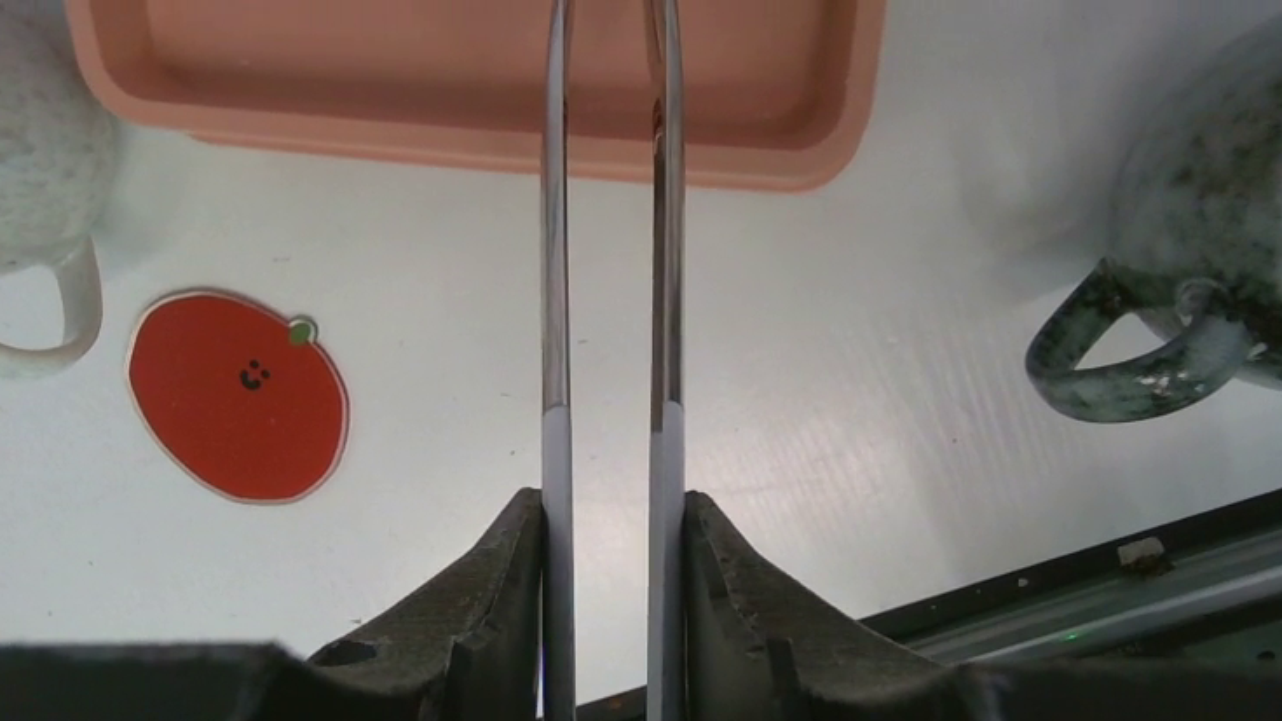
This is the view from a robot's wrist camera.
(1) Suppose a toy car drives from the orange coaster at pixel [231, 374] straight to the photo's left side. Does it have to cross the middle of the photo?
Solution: No
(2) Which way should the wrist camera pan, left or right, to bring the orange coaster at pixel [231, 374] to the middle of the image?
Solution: Left
